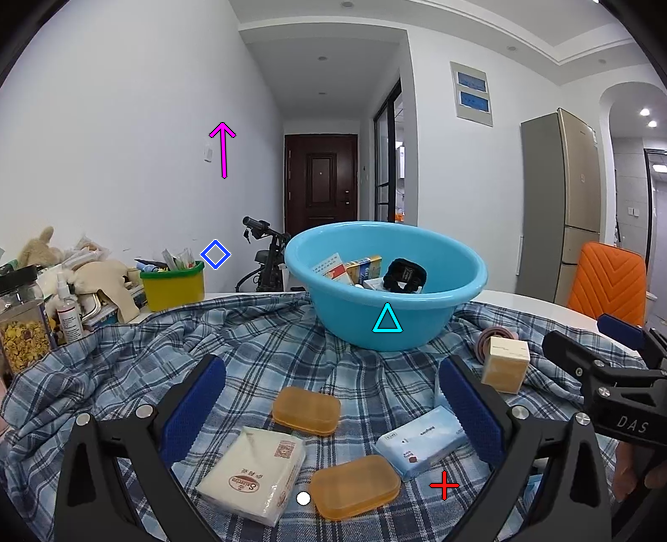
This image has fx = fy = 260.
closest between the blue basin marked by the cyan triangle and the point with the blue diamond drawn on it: the blue basin marked by the cyan triangle
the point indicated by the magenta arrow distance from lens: 135.8 cm
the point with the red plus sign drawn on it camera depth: 13.1 cm
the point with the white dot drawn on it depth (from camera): 12.8 cm
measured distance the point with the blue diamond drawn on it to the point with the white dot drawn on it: 150.7 cm
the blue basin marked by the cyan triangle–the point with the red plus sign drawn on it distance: 19.3 cm
